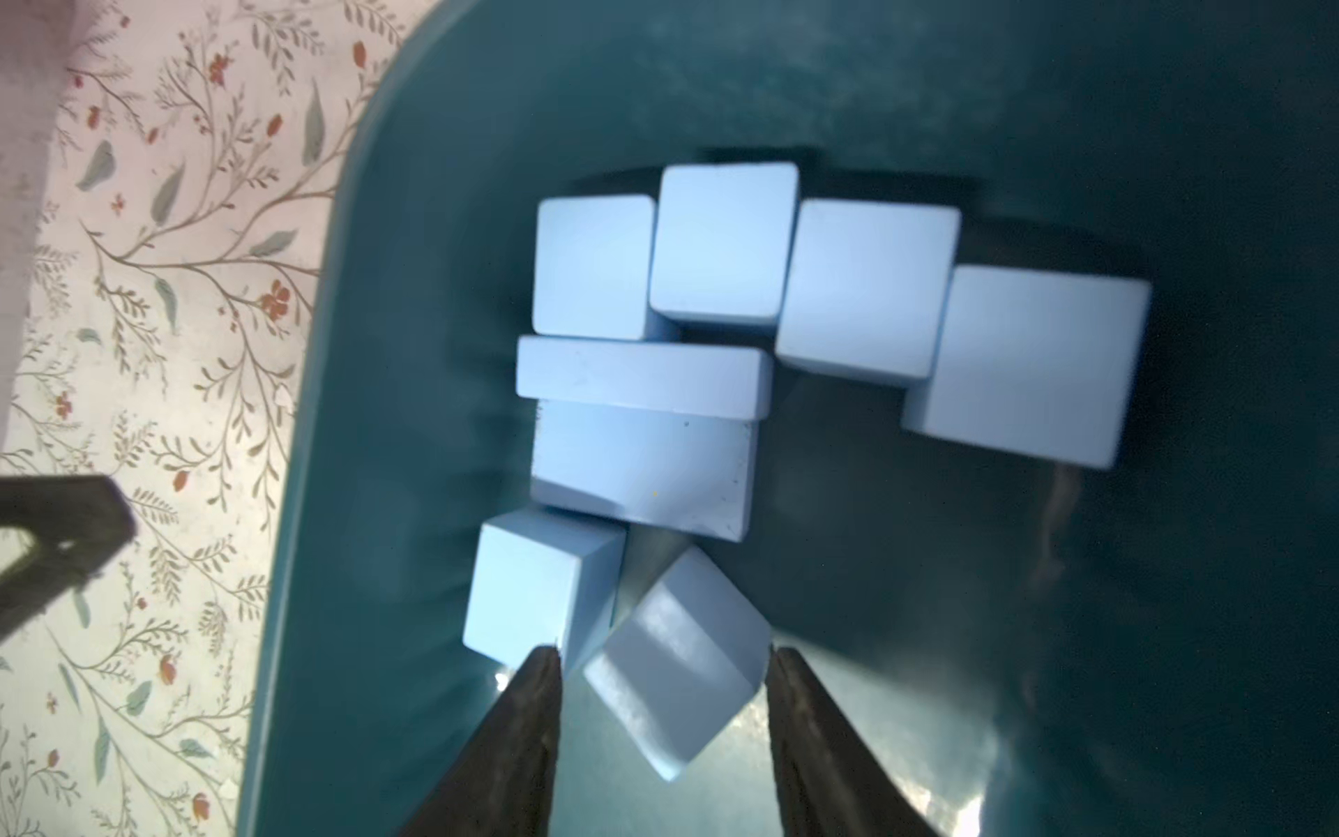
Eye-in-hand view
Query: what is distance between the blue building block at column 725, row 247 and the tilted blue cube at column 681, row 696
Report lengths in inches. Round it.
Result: About 4 inches.
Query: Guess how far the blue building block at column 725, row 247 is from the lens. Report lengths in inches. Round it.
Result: Estimated at 4 inches.
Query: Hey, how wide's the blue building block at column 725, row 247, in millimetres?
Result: Looks like 29 millimetres.
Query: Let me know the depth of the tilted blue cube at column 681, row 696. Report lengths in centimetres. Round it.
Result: The depth is 10 centimetres.
